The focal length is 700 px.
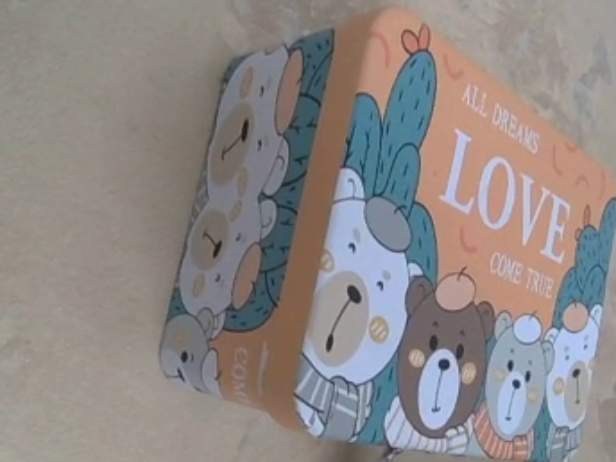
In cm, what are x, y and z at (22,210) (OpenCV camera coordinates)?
(-8.6, -0.6, 20.8)

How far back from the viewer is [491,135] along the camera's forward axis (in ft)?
0.817

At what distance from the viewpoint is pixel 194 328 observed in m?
0.231

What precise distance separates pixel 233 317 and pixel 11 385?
0.070 m

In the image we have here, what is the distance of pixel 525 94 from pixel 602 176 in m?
0.107

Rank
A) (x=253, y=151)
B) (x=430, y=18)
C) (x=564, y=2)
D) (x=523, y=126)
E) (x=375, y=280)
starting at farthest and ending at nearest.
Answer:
(x=564, y=2)
(x=430, y=18)
(x=523, y=126)
(x=253, y=151)
(x=375, y=280)

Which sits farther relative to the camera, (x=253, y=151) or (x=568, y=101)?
(x=568, y=101)

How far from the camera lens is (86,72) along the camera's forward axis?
0.222 m

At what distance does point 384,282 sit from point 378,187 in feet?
0.092

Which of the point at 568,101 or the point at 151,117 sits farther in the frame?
the point at 568,101

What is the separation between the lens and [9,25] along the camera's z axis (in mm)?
206

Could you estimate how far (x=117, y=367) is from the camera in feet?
0.753

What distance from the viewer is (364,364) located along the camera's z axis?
0.204m

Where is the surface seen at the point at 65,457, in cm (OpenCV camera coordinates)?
(-7.8, 7.2, 21.7)

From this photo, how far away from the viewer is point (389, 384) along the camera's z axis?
21.2cm

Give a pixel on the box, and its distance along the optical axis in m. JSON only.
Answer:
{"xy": [507, 192], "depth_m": 0.256}

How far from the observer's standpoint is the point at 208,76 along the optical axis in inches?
10.04

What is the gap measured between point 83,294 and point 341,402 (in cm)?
9.0
